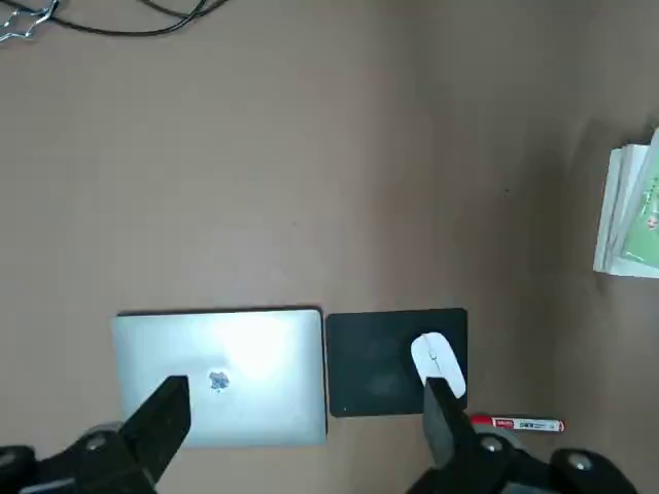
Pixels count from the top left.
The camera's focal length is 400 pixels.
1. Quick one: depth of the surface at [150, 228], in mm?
568 mm
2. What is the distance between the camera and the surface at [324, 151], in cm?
55.4 cm
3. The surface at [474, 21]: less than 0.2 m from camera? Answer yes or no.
No
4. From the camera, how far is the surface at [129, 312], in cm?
58.5 cm
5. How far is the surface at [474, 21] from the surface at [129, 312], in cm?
63.3 cm
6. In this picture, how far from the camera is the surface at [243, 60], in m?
0.537 m
